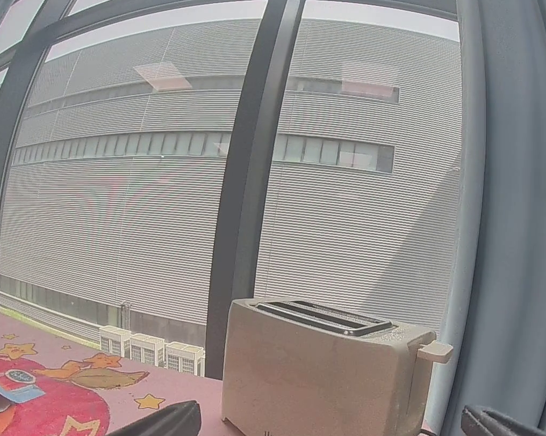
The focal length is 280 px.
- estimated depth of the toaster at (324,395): 20.1 cm
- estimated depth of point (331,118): 80.4 cm
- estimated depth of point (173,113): 97.6 cm
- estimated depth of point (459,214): 52.5 cm
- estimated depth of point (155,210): 94.1 cm
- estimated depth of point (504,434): 4.8 cm
